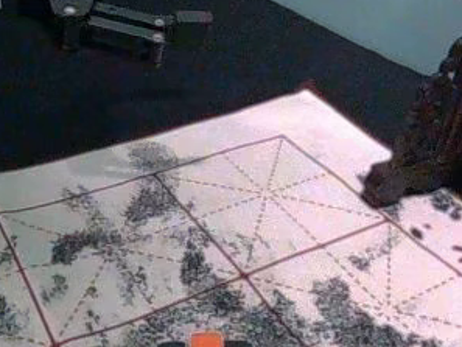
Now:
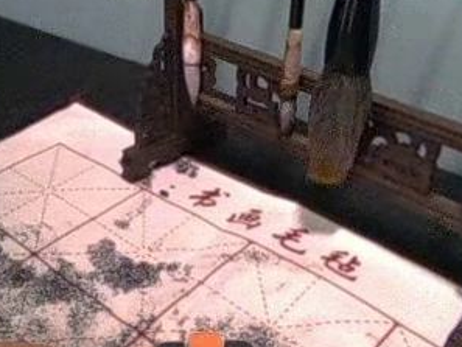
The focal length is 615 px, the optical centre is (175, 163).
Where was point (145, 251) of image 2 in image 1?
[391, 310]
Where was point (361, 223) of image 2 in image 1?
out of view
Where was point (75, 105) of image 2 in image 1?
[305, 92]
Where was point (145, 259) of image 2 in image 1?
[391, 322]
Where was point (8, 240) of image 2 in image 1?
[213, 248]
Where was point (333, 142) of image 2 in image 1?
out of view
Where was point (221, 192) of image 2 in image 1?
out of view
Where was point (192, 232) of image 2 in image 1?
[457, 300]
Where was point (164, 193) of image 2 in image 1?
[416, 233]
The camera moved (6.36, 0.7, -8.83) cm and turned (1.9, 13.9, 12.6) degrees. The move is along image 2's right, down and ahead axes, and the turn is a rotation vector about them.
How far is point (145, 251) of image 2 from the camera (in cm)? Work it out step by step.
In image 1: (391, 310)
Lens distortion: small
With the camera's turn undone = (391, 310) rotated by (-1.9, -13.9, -12.6) degrees = (263, 290)
Disparity in x = 263 - 145 = 118 px
Pixels from centre = 263 - 175 = 88 px
Depth = (focal length * move right - pixels from centre * move ahead) / disparity = (615 * 6.36 - 88 * (-8.83)) / 118 = (3911.4 - (-777.04)) / 118 = 4688.44 / 118 = 39.7 cm
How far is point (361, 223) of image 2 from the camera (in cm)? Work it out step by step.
In image 1: out of view, so can't triangulate
Depth ≈ 40.5 cm
